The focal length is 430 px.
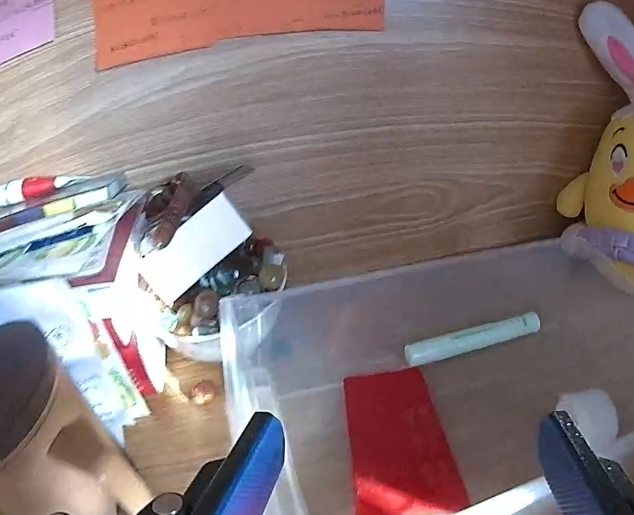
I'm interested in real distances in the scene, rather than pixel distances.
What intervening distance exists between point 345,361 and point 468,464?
107 millimetres

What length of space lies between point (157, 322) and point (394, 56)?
253 mm

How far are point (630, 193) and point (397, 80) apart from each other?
211 mm

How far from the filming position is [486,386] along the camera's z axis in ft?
0.85

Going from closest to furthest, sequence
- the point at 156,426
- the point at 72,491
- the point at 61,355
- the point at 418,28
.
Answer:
1. the point at 72,491
2. the point at 61,355
3. the point at 156,426
4. the point at 418,28

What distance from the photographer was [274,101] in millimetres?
301

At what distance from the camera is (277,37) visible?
0.905 feet

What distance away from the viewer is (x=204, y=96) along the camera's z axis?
287mm

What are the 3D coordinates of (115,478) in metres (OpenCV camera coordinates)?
(-0.089, 0.086, 0.147)

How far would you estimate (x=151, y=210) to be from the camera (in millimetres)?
282

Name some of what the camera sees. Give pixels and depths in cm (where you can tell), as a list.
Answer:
- pale green stick (472, 336): 28.1 cm
- clear plastic bin (273, 345)
- red flat packet (402, 449): 20.8 cm

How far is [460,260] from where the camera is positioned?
259 mm

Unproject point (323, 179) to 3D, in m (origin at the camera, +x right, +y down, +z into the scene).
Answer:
(0.004, -0.062, 0.339)

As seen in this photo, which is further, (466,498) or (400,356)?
(400,356)

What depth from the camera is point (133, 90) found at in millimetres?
272

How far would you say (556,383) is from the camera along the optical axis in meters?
0.25

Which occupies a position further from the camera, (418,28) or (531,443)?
(418,28)

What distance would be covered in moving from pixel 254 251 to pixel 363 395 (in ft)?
0.43
